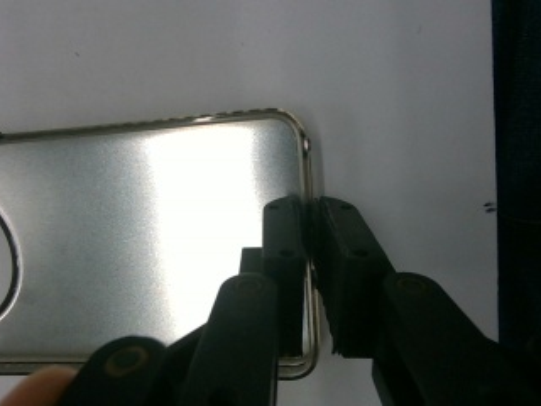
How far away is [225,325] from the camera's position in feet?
0.194

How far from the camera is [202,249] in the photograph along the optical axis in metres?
0.119

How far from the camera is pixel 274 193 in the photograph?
11.2 centimetres

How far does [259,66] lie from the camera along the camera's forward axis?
108mm

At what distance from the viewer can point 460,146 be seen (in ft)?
0.332

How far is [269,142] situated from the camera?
0.110 meters

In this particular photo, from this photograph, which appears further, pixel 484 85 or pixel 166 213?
pixel 166 213

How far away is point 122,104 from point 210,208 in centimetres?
4.4

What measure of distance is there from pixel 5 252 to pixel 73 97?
2.45 inches

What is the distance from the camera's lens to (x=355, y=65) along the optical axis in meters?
0.103

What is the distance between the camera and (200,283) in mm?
120

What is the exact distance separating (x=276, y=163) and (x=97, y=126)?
0.197 feet

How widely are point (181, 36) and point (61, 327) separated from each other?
109 mm

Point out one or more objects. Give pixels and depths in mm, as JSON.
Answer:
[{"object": "silver case", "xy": [129, 246], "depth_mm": 123}]

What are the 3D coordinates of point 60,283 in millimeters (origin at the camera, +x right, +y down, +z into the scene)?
(-74, 28, 130)

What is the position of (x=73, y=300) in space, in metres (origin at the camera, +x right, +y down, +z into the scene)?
(-0.070, 0.034, 0.130)

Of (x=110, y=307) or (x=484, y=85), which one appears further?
(x=110, y=307)
